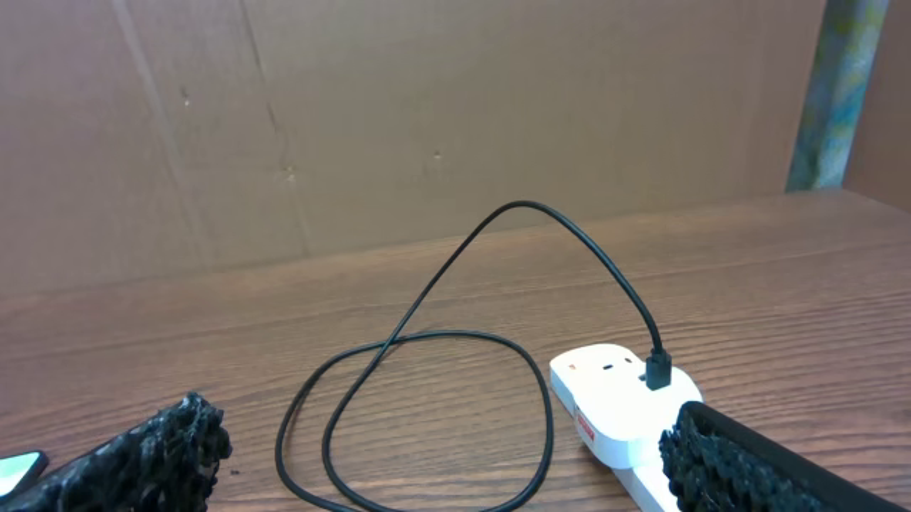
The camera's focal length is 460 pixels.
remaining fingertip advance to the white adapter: 128mm
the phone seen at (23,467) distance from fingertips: 419mm
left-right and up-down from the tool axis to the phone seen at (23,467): 318mm to the left / 214mm down
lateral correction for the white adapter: right
